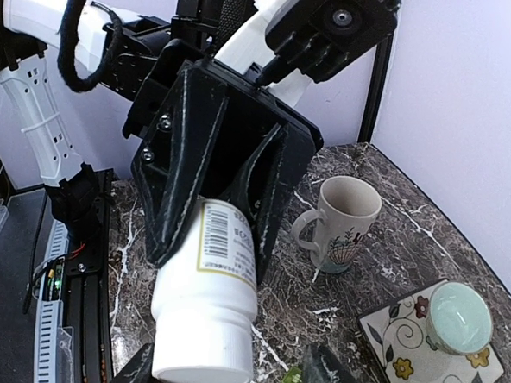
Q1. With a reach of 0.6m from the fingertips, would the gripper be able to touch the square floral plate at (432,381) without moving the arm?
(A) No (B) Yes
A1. (B) Yes

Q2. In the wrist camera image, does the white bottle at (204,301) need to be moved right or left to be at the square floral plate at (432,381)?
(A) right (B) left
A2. (A) right

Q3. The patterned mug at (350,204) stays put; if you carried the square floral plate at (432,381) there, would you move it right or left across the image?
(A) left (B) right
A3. (A) left

